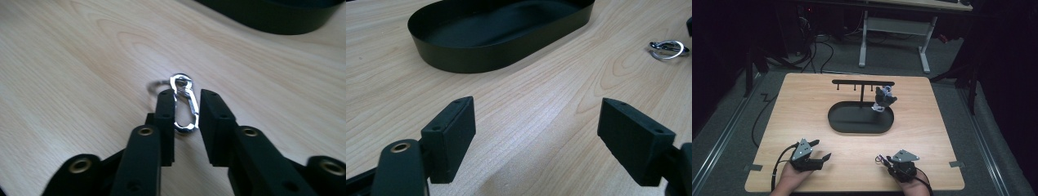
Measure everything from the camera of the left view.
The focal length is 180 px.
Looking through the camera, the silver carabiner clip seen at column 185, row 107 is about one hundred thirty-five millimetres away.
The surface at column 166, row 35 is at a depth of one hundred seventy-three millimetres.
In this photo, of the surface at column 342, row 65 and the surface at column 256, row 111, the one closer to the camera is the surface at column 256, row 111.
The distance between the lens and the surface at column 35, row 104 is one hundred thirty-two millimetres.
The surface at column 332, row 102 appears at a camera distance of one hundred forty-three millimetres.
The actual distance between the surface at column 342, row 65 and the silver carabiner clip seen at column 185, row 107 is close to one hundred fifty-four millimetres.
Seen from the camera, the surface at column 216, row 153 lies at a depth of seventy-eight millimetres.
